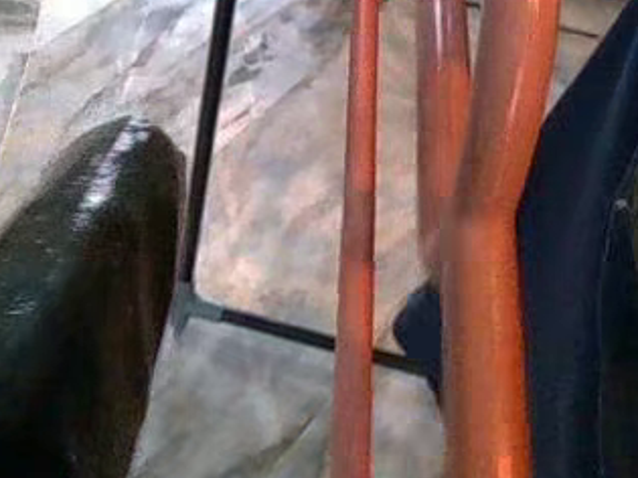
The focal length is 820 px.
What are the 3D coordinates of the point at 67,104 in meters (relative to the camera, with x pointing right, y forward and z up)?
(-0.317, 1.039, 0.171)

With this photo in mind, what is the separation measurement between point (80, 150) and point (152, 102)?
997 mm

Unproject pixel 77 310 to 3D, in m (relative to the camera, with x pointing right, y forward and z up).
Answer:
(-0.019, 0.067, -0.006)

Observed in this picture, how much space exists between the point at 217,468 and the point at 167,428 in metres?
0.064

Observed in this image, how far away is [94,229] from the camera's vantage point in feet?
0.244

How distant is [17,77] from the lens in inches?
41.48

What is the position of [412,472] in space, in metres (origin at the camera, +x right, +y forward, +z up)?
(0.092, 0.836, -0.228)

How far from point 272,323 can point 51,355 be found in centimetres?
79.9

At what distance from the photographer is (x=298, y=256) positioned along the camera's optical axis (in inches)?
37.53

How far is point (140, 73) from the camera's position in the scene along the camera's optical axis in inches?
42.55

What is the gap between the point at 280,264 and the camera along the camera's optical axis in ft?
3.103

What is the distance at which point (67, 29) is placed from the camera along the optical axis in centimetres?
111.2

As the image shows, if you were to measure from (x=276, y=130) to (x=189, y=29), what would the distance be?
21.7cm

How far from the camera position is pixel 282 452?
2.736 ft

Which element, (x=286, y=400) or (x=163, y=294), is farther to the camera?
(x=286, y=400)

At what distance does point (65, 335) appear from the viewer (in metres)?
0.065

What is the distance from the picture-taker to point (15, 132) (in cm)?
100.6

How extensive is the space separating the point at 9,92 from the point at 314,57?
0.402 meters
